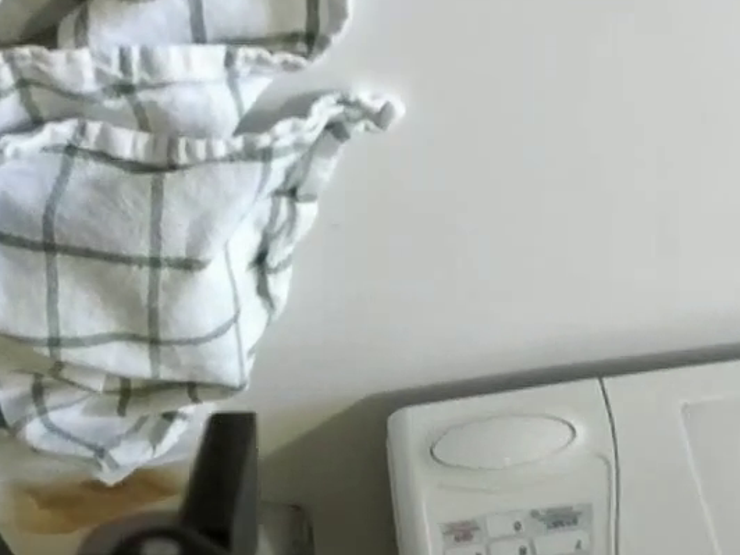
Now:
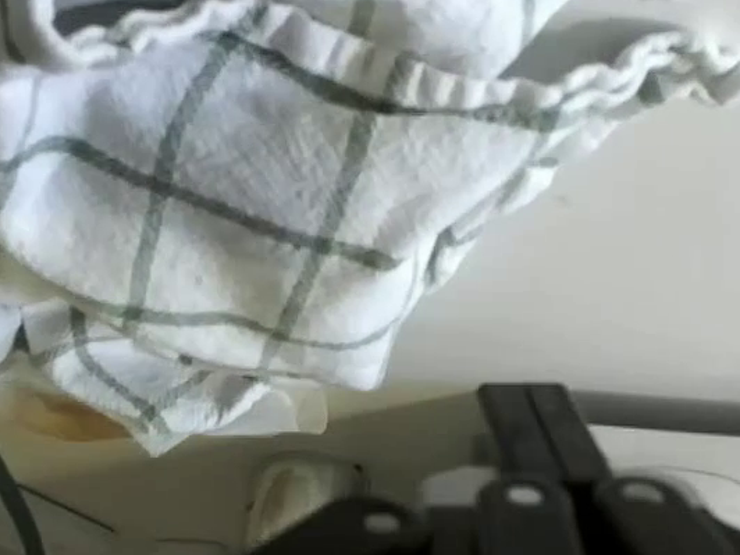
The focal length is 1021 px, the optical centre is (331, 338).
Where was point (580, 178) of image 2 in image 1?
[340, 208]
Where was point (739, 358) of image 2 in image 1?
[524, 328]
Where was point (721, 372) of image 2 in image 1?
[518, 344]
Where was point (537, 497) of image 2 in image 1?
on the gripper
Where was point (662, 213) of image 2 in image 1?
[407, 222]
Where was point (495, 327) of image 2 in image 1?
[342, 343]
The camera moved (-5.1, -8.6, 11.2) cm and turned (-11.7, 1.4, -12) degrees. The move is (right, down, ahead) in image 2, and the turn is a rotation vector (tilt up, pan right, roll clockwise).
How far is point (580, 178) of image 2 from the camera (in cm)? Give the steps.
In image 1: (340, 208)
Lens distortion: small
With the camera's turn undone = (340, 208) rotated by (11.7, -1.4, 12) degrees = (366, -9)
Parallax in x = 366 - 580 = -214 px
Pixels from centre = 366 - 331 = 35 px
Depth = (focal length · move right - pixels from centre · move ahead) / parallax = (1021 · (-5.1) - 35 · 11.2) / (-214) = (-5207.1 - 392) / (-214) = -5599.1 / (-214) = 26.2 cm
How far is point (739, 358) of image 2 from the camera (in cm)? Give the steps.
In image 1: (524, 328)
Lens distortion: small
With the camera's turn undone = (524, 328) rotated by (11.7, -1.4, 12) degrees = (522, 157)
Parallax in x = 522 - 739 = -217 px
Pixels from centre = 522 - 331 = 191 px
Depth = (focal length · move right - pixels from centre · move ahead) / parallax = (1021 · (-5.1) - 191 · 11.2) / (-217) = (-5207.1 - 2139.2) / (-217) = -7346.3 / (-217) = 33.9 cm
